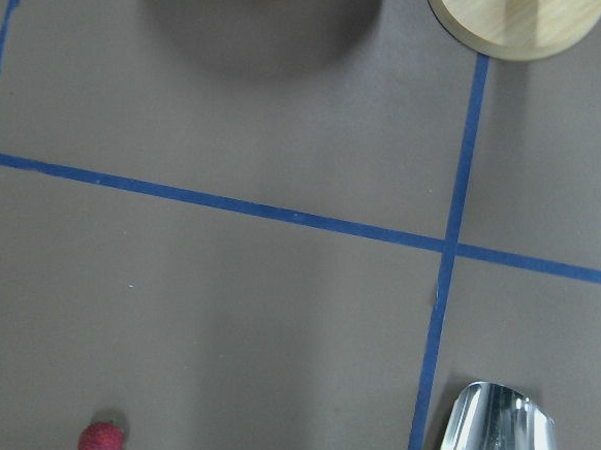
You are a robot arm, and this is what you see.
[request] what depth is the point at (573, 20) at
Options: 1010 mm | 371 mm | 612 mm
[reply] 371 mm
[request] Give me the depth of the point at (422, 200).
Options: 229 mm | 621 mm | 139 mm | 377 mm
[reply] 377 mm
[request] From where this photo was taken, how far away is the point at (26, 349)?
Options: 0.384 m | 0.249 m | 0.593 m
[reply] 0.384 m
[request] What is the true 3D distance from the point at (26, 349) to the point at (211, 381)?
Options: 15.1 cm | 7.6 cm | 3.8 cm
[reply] 15.1 cm
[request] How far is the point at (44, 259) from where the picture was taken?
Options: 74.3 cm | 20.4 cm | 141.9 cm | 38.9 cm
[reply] 38.9 cm
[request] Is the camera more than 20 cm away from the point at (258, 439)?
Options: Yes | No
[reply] Yes
